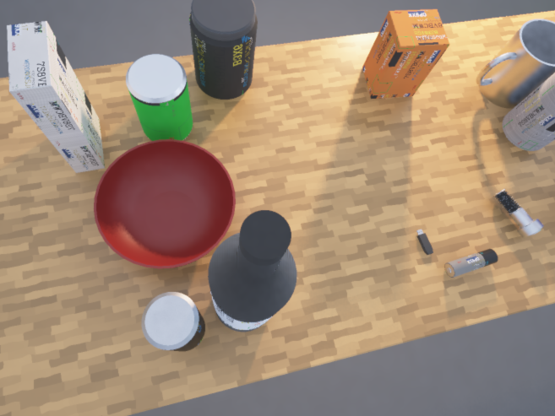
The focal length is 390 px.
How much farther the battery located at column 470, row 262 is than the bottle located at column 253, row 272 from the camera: 28.4 cm.
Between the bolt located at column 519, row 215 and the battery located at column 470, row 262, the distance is 11.0 cm.
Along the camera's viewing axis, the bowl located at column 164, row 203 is 53.5 cm out.
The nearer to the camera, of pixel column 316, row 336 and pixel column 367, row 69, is pixel column 316, row 336.
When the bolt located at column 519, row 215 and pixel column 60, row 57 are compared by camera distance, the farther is the bolt located at column 519, row 215.
